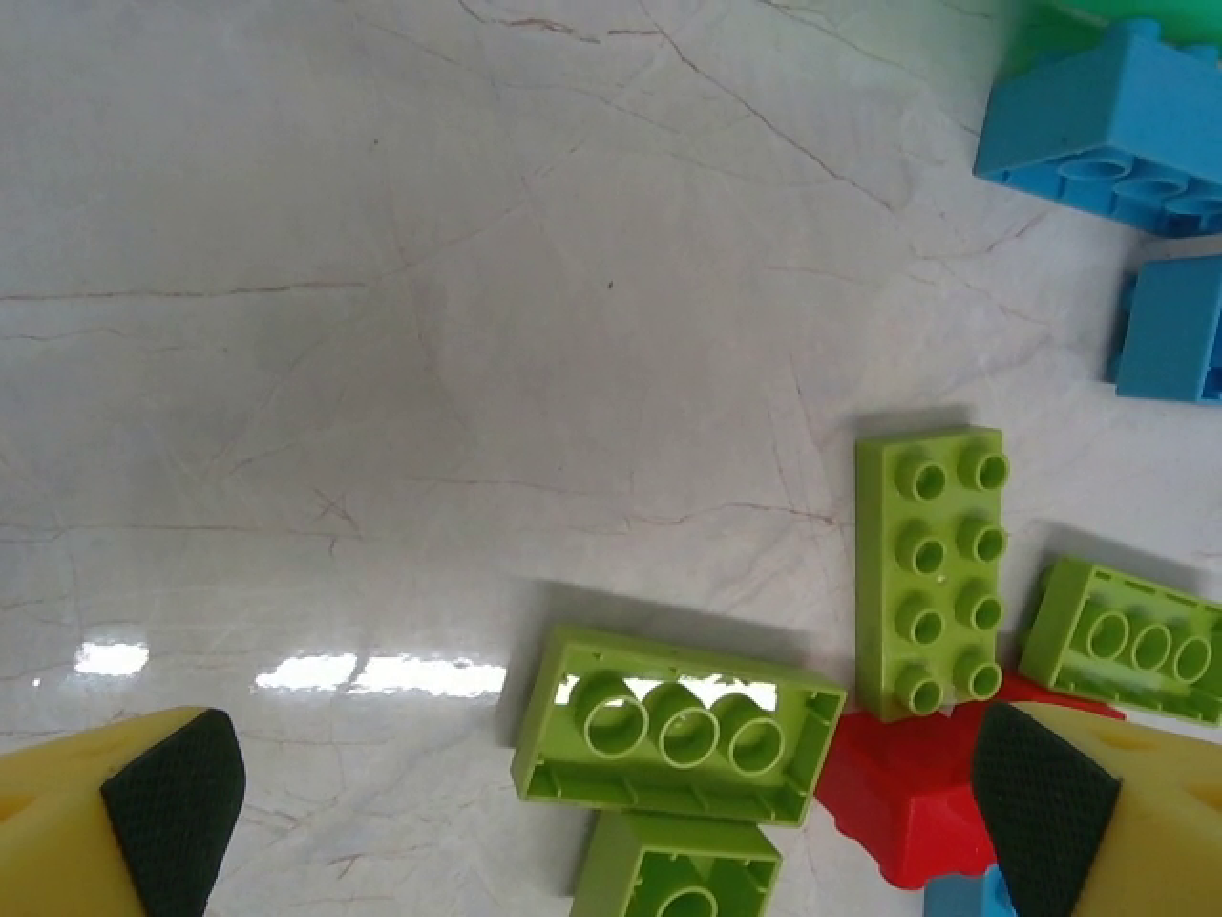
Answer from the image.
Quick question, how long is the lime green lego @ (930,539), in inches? ~2.4 inches
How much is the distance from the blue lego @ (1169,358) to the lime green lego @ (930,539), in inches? ~2.8 inches
